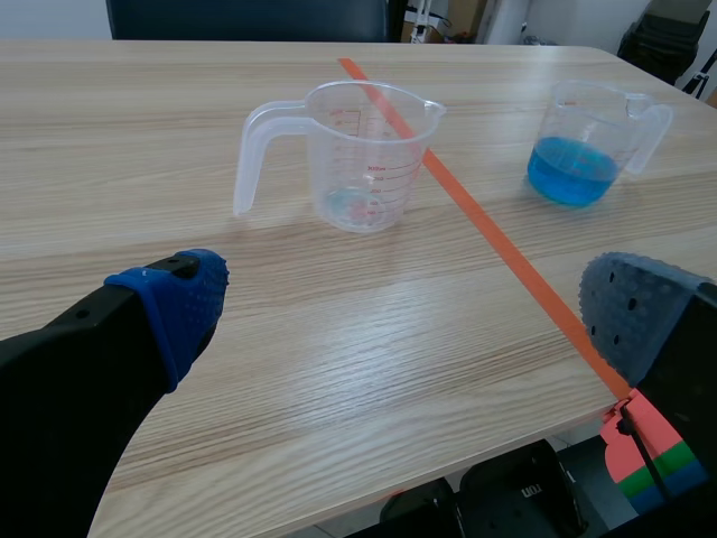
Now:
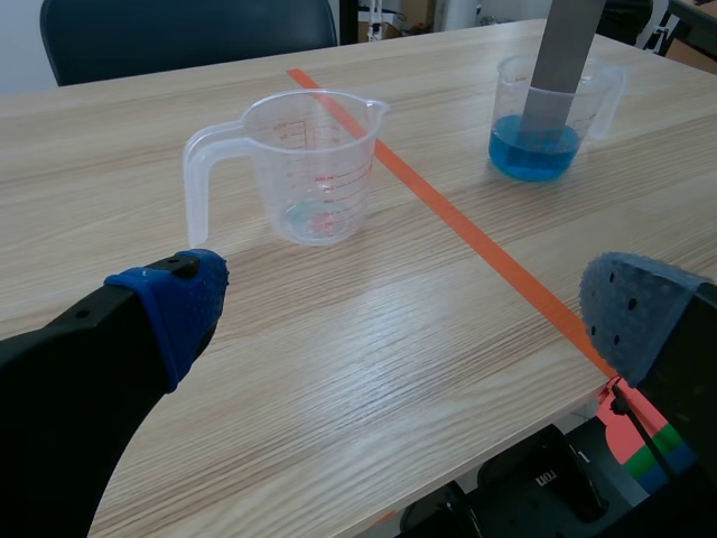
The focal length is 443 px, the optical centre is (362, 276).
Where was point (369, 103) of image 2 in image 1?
[426, 104]
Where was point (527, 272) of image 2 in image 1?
[551, 289]
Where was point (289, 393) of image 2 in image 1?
[316, 366]
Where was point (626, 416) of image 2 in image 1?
[631, 437]
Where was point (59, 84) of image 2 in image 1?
[114, 37]
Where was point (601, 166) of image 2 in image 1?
[632, 199]
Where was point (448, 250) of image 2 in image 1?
[478, 256]
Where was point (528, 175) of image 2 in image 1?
[562, 197]
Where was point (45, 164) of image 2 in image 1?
[99, 113]
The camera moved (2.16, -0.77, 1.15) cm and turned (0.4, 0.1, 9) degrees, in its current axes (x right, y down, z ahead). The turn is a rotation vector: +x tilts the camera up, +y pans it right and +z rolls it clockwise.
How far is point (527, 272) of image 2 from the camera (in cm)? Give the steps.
In image 1: (551, 289)
Lens distortion: small
With the camera's turn undone = (551, 289) rotated by (-0.4, -0.1, -9) degrees = (550, 262)
Shift in x = 550 - 527 = 23 px
Pixels from centre = 550 - 362 = 188 px
Depth = (focal length * move right - pixels from centre * move ahead) / shift = (443 * 2.16 - 188 * 1.15) / 23 = (956.88 - 216.2) / 23 = 740.68 / 23 = 32.2 cm
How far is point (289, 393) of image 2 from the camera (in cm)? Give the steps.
In image 1: (316, 366)
Lens distortion: small
With the camera's turn undone = (316, 366) rotated by (-0.4, -0.1, -9) degrees = (330, 375)
Shift in x = 330 - 289 = 41 px
Pixels from centre = 330 - 362 = -32 px
Depth = (focal length * move right - pixels from centre * move ahead) / shift = (443 * 2.16 - (-32) * 1.15) / 41 = (956.88 - (-36.8)) / 41 = 993.68 / 41 = 24.2 cm
